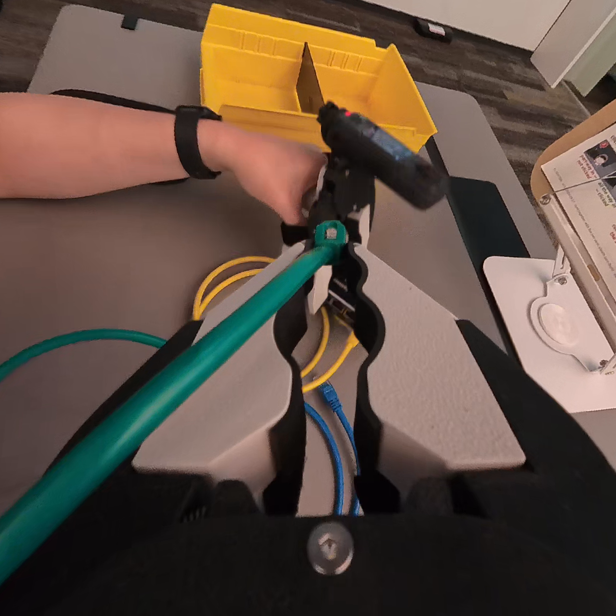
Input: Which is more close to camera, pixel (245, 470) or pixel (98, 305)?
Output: pixel (245, 470)
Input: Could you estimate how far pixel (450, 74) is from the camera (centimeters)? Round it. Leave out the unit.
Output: 240
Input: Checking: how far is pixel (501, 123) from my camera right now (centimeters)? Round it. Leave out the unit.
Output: 225
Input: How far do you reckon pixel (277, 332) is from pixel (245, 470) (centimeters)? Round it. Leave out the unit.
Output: 3
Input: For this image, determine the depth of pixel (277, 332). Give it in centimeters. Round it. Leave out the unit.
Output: 10
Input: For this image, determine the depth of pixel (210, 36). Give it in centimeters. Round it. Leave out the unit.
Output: 54
